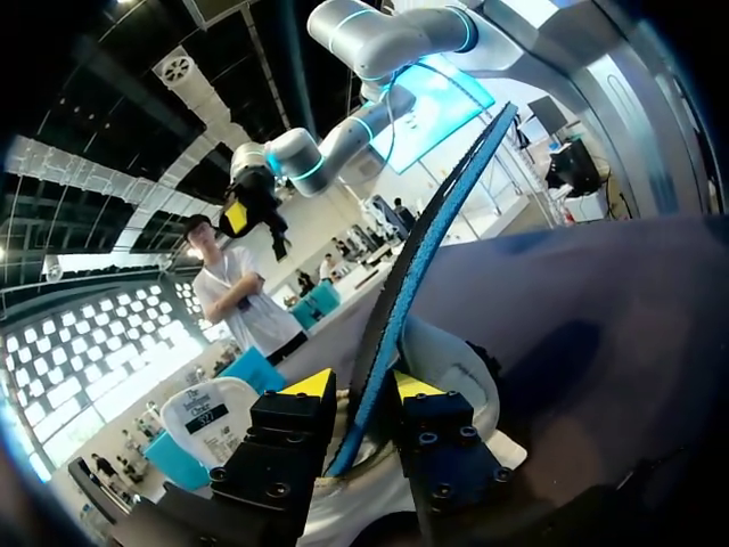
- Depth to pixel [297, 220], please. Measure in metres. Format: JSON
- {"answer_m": 6.01}
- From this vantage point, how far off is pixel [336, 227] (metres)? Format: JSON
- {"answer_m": 5.82}
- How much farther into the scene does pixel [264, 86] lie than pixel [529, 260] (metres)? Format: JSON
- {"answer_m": 2.98}
